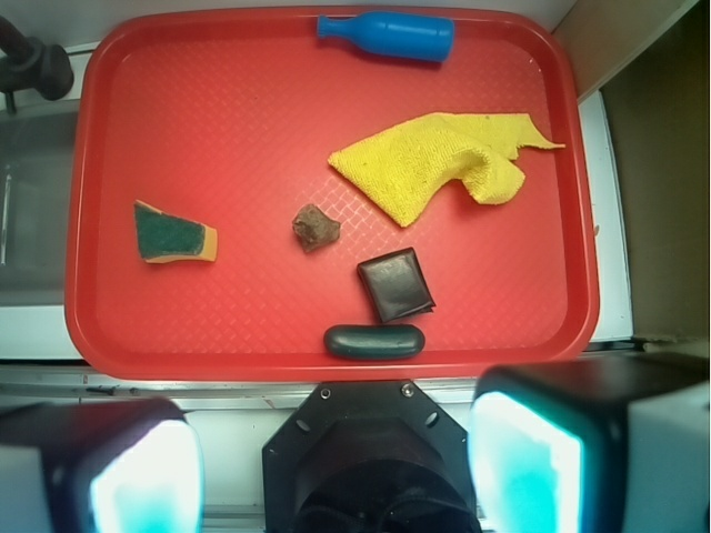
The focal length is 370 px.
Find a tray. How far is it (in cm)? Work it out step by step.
Position in the image: (100, 167)
Endpoints: (72, 198), (588, 190)
Apparent size = √((588 − 72)² + (198 − 190)²) = 516 px
Actual size ≈ 40.8 cm
Distance = focal length × actual size ÷ apparent size = 370 × 40.8 ÷ 516 = 29.3 cm
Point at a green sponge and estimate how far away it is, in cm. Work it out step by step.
Position in the image: (173, 235)
Endpoints: (137, 232), (216, 232)
Apparent size = 216 − 137 = 79 px
Actual size ≈ 5.5 cm
Distance = focal length × actual size ÷ apparent size = 370 × 5.5 ÷ 79 = 25.8 cm
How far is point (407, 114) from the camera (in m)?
0.291
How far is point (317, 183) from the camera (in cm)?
28.6
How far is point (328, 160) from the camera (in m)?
0.285
